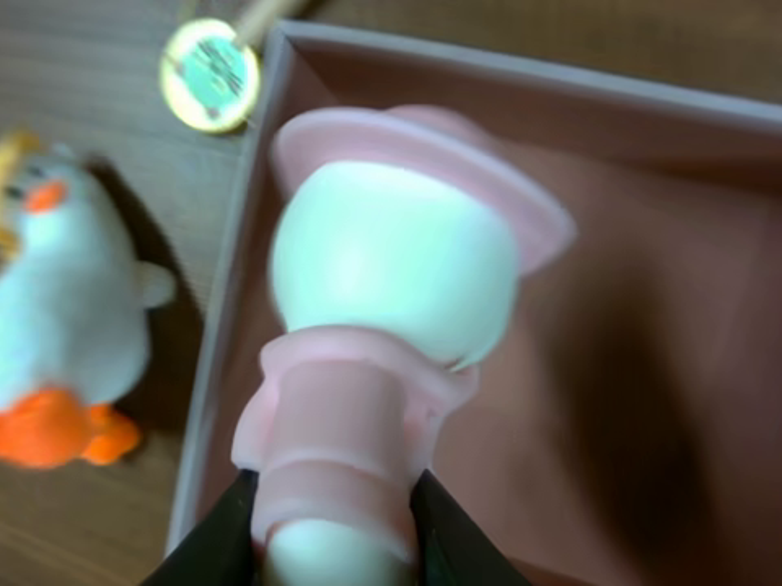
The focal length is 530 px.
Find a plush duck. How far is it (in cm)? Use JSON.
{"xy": [49, 347], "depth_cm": 21.0}
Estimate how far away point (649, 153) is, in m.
0.195
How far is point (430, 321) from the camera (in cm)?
9.6
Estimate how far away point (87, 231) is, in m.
0.240
